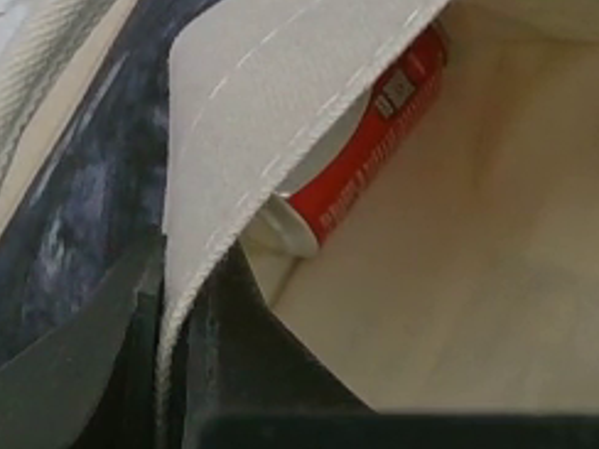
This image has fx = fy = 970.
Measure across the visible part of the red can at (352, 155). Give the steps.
Real size: about 11.4 cm
Edge pixels: (277, 244), (446, 46)
Apparent size = sqrt((446 - 277)^2 + (244 - 46)^2) = 260 px
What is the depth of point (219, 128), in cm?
13.2
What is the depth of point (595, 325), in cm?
33.9
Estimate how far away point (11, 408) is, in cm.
7.9
